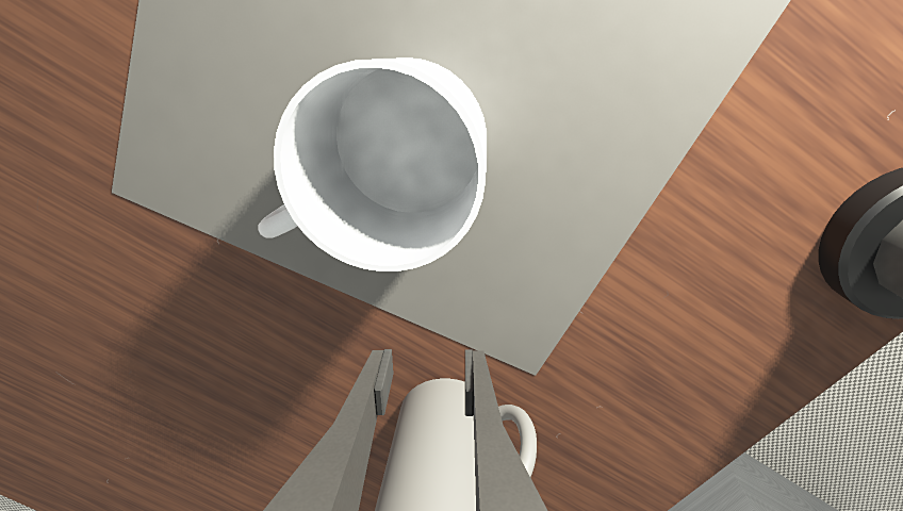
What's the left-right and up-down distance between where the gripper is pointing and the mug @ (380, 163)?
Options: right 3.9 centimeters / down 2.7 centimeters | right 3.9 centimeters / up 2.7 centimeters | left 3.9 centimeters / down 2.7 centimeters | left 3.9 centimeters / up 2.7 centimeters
left 3.9 centimeters / up 2.7 centimeters
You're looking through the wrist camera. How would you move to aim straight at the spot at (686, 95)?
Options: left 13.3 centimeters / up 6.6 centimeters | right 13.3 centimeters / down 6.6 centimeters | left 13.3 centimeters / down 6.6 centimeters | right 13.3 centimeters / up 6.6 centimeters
right 13.3 centimeters / up 6.6 centimeters
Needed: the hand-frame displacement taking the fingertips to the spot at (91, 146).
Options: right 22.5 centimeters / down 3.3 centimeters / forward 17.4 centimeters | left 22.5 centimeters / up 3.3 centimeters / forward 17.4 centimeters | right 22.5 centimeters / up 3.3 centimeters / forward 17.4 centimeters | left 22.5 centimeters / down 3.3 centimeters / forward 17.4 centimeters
left 22.5 centimeters / up 3.3 centimeters / forward 17.4 centimeters
